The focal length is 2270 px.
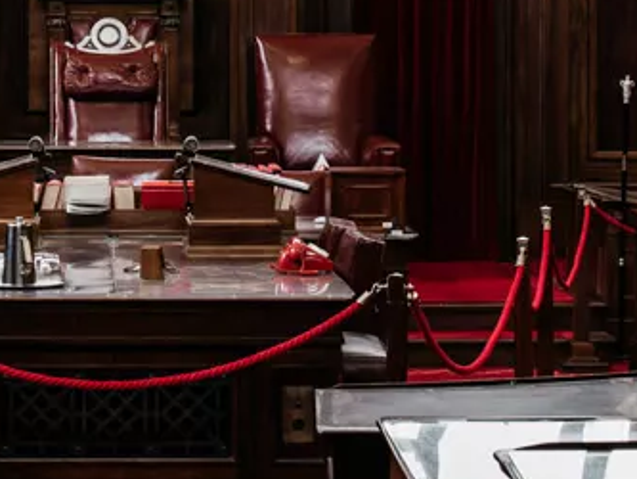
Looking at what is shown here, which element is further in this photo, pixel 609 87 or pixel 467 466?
pixel 609 87

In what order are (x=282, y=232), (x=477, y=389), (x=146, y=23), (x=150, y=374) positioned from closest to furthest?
(x=477, y=389) < (x=150, y=374) < (x=282, y=232) < (x=146, y=23)

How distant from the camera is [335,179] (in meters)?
10.1

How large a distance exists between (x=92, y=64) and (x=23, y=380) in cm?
559

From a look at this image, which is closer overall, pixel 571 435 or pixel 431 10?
pixel 571 435

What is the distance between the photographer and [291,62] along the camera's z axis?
10.7m

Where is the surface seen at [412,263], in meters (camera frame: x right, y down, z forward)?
(0.47, 0.12, 11.52)

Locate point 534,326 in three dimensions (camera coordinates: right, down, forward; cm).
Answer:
(83, 34, 887)

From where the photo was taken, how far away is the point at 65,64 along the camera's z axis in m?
10.7

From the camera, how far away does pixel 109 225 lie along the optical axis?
7107mm

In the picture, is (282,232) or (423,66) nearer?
(282,232)

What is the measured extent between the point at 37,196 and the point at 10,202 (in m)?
0.92

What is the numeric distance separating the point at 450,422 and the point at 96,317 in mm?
2278

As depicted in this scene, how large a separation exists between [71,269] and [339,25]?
19.7 feet

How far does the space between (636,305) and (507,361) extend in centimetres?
64

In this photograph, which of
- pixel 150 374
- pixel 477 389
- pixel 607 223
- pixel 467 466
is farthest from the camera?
pixel 607 223

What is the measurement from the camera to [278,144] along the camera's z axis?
10.7 m

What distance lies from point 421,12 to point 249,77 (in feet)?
3.40

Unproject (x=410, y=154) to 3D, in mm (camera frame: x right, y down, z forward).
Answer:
(465, -436, 11686)

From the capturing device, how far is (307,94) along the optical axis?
10.6 metres

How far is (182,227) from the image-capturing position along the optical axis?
23.1 ft

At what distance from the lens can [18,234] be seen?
5.39 meters

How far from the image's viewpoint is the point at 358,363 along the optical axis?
5.99 metres
